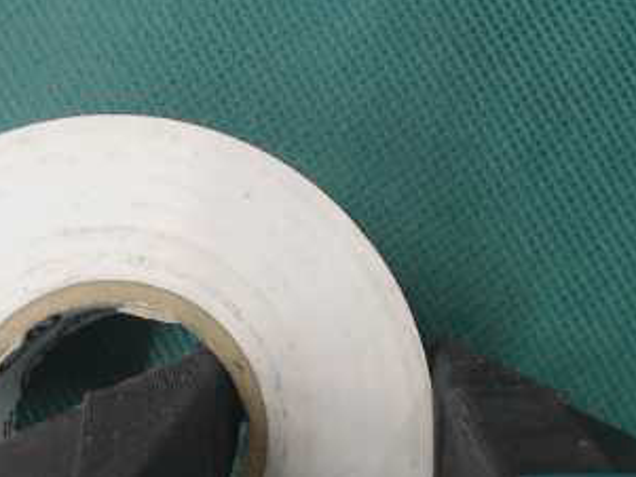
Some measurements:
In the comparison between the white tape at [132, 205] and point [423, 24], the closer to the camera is the white tape at [132, 205].
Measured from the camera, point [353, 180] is 18.3 cm away.
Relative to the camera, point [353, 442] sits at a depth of 15.5 cm.
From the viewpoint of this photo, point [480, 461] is 11.1 cm away.
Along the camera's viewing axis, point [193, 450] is 12.2 cm out.
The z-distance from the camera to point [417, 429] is 15.6 cm.
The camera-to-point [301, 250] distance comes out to 15.9 cm.
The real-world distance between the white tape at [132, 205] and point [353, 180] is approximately 3.6 cm.
